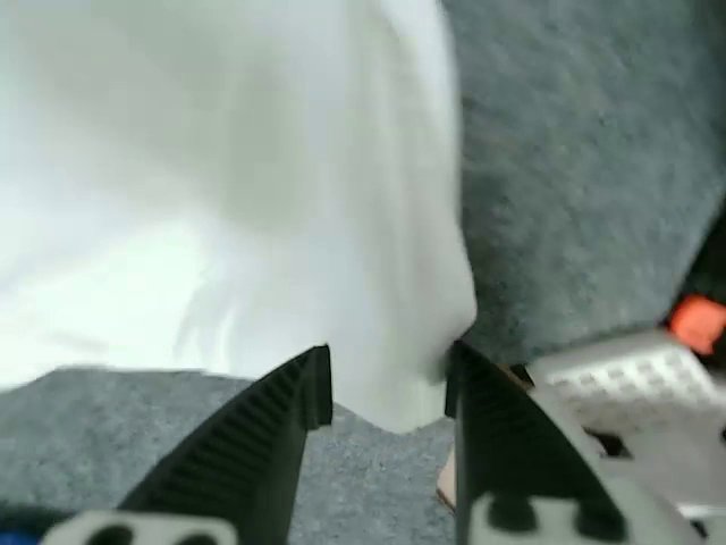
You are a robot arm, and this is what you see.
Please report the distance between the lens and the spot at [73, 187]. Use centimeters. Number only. 16.9
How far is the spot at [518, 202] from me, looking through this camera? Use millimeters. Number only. 181
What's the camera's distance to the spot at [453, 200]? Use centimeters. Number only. 17.4
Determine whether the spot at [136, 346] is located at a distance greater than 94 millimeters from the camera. Yes.
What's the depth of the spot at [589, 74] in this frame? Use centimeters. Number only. 16.4
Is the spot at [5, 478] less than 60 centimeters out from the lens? Yes.
